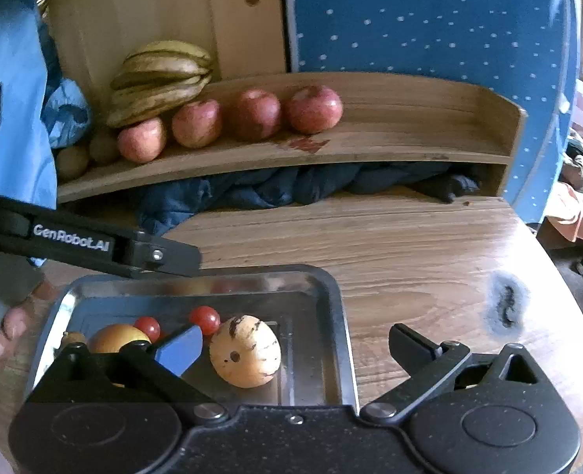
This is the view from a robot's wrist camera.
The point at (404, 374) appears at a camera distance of 194 mm.
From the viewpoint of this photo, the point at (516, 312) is 215 mm away.
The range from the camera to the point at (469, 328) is 213 mm.
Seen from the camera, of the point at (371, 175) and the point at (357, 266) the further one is the point at (371, 175).
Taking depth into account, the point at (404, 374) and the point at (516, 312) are 138 mm apart.
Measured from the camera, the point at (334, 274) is 273 mm away.
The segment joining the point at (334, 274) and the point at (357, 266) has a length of 25 mm.
